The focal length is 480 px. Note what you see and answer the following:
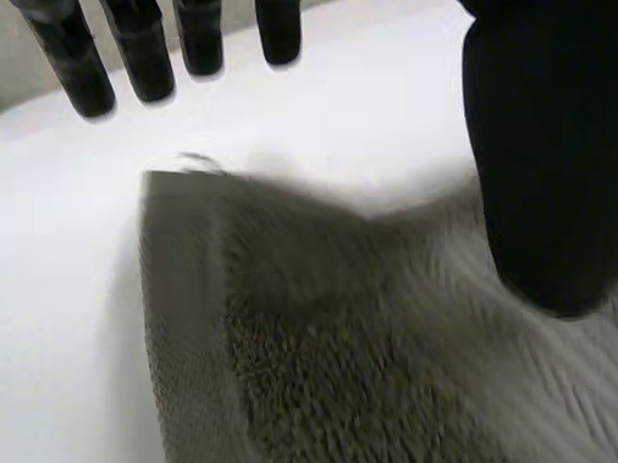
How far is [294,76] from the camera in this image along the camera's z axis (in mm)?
383

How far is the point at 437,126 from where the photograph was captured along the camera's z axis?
0.26 m

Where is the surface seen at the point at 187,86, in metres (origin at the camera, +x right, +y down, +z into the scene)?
(-0.113, -0.135, 0.436)

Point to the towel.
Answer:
(386, 386)

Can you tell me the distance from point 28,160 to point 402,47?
0.32m

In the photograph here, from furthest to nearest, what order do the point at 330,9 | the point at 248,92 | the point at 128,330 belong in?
the point at 330,9, the point at 248,92, the point at 128,330

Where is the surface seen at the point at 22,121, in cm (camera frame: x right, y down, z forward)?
(-30.1, -11.6, 48.6)

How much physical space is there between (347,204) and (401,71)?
6.14 inches

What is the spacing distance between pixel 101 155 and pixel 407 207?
24.4 centimetres

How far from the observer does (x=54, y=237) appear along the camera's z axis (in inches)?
10.36

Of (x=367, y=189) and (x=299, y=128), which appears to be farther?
(x=299, y=128)

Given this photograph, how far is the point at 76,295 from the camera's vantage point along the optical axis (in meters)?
0.21

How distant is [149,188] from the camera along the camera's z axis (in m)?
0.28

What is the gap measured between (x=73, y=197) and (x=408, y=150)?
8.24 inches

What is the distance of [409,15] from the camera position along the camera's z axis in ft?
1.47

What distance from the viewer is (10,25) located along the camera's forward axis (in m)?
0.51

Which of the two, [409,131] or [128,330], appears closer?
[128,330]

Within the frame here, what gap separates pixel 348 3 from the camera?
541 millimetres
